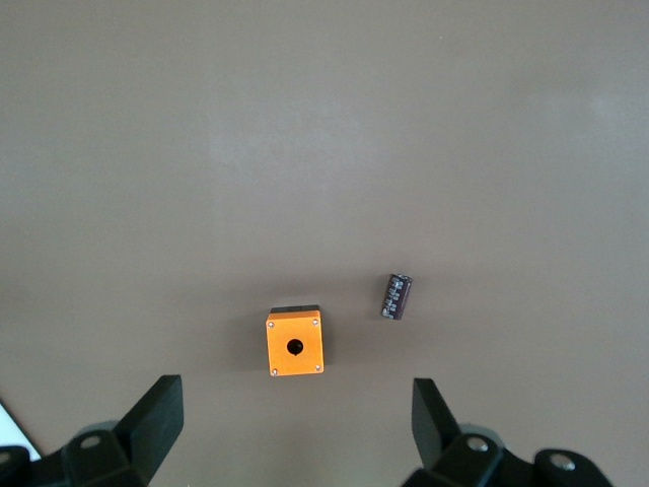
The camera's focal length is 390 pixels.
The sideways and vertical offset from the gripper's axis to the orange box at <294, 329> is 2.9 centimetres left and 9.1 centimetres down.
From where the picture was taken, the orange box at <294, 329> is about 51.7 centimetres away.
